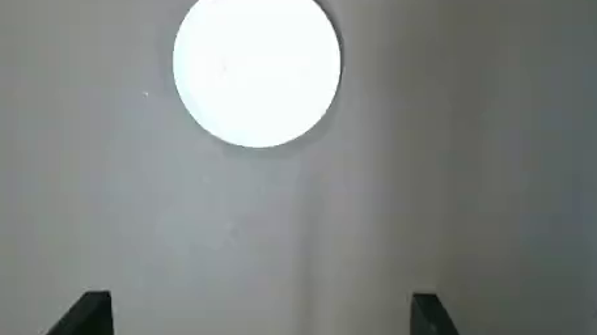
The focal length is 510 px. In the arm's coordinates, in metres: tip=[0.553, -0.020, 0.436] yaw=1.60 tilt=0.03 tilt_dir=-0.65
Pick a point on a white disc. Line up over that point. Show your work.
White disc: pixel (255, 50)
Spot straight below the gripper: (297, 125)
Offset right in the picture ~ -0.047 m
Offset up in the picture ~ 0.084 m
Picture right, in the arm's axes = (cos(yaw), sin(yaw)) = (cos(1.60), sin(1.60)) = (-0.029, 1.000)
Picture up, in the arm's axes = (-sin(yaw), cos(yaw)) = (-1.000, -0.029)
Move = offset right * picture right + offset up * picture up = -0.047 * (-0.029, 1.000) + 0.084 * (-1.000, -0.029) = (-0.083, -0.049) m
New position = tip + move = (0.553, -0.020) + (-0.083, -0.049) = (0.470, -0.069) m
Distance to move = sqrt((-0.083)**2 + (-0.049)**2) = 0.096 m
Already lined up (within 0.02 m)? 0.096 >= 0.02, so no
